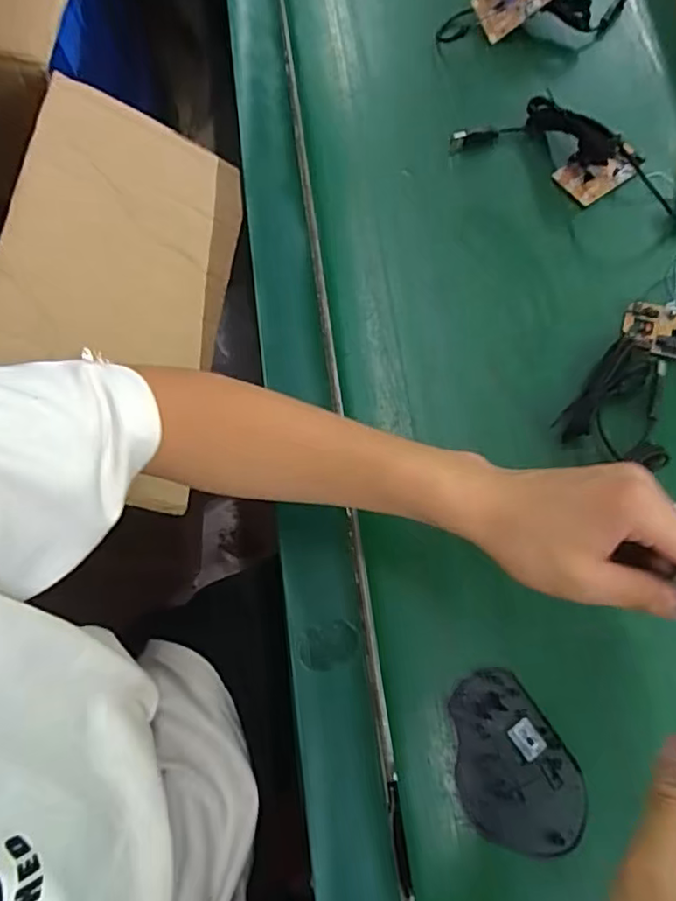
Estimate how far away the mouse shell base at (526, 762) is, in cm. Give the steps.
Edge pixels: (455, 685), (570, 852)
Real span ≈ 12.9 cm
Span in pixels = √((570 − 455)² + (852 − 685)²) = 203 px
Focal length ≈ 590 px
Distance = focal length × real span / span in pixels = 590 × 12.9 / 203 = 37.5 cm
